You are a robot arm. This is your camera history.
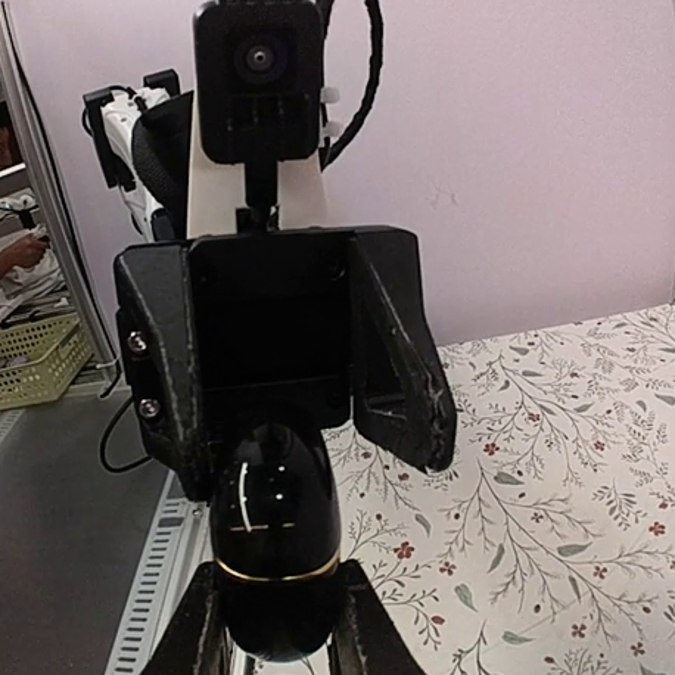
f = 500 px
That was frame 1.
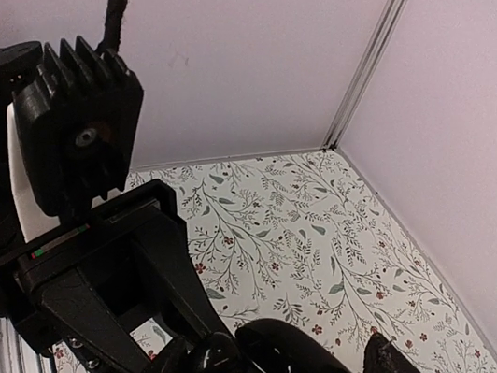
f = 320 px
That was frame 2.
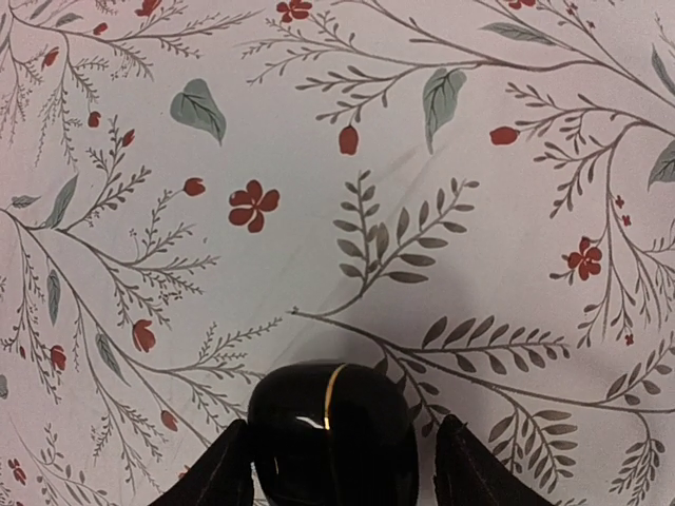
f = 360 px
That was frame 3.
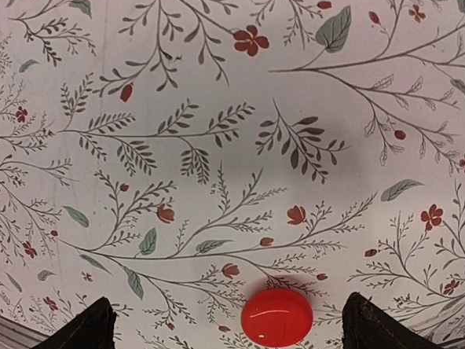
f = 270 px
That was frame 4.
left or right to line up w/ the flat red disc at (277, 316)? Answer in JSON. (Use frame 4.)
{"estimate": "right"}
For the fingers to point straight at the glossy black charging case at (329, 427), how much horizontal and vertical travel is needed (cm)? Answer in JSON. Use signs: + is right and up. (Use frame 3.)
{"right_cm": -0.4, "up_cm": 1.9}
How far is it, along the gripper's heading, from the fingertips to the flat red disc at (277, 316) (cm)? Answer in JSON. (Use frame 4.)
{"estimate_cm": 3.7}
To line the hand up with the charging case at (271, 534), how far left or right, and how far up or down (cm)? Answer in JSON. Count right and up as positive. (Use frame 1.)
{"right_cm": -0.2, "up_cm": 2.6}
